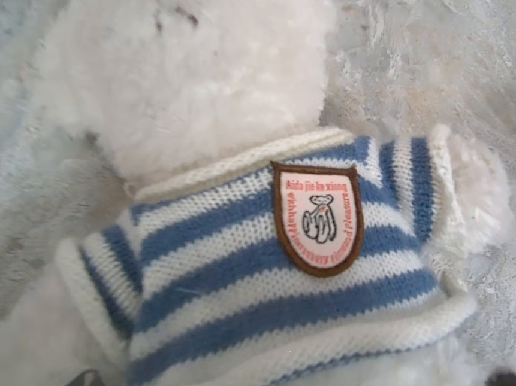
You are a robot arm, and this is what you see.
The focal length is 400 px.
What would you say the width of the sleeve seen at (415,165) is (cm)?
2.4 cm
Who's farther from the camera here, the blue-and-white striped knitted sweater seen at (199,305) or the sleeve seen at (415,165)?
The sleeve
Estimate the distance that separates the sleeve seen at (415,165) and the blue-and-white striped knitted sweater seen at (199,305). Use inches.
3.7 in
